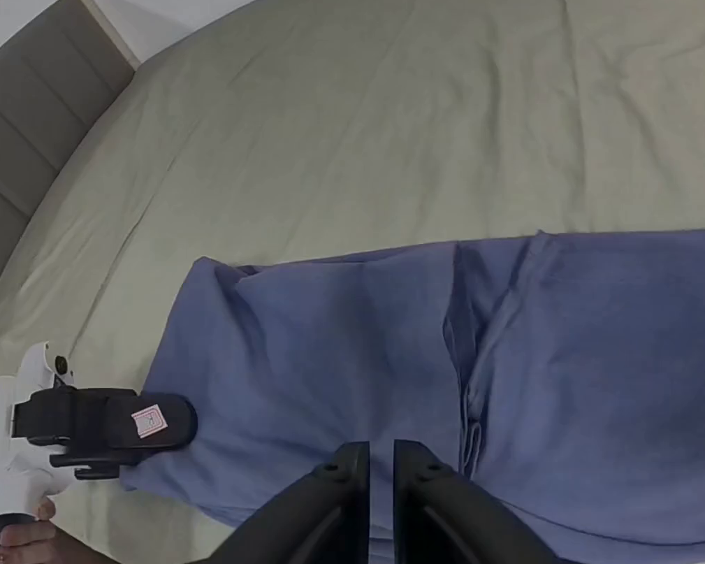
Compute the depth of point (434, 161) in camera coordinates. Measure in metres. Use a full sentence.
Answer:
Point (434, 161) lies at roughly 0.310 metres from the camera.
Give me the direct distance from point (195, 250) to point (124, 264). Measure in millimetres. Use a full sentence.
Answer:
Taking depth into account, point (195, 250) and point (124, 264) are 120 millimetres apart.
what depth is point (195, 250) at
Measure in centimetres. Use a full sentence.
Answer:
Relative to the camera, point (195, 250) sits at a depth of 36.8 centimetres.
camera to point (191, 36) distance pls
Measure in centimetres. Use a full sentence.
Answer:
Point (191, 36) has a depth from the camera of 93.7 centimetres.
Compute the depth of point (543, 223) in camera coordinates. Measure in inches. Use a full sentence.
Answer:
Along the camera's viewing axis, point (543, 223) is 9.6 inches out.
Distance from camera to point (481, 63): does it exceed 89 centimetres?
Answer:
no
